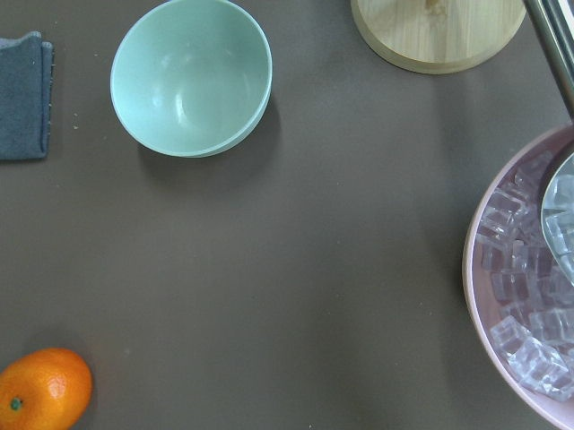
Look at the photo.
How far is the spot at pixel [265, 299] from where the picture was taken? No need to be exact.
I'd say 36 centimetres.
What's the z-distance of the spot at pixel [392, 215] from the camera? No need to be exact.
It's roughly 35 centimetres from the lens.
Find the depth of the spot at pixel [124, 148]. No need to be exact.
Around 40 centimetres.
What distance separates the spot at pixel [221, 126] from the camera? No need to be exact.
I'd say 37 centimetres.
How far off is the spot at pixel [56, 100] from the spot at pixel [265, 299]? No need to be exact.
I get 29 centimetres.
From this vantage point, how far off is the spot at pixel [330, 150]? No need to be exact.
About 37 centimetres from the camera.
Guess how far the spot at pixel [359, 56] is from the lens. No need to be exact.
Its depth is about 37 centimetres.
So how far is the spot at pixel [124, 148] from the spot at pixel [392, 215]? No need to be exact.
It comes to 26 centimetres.
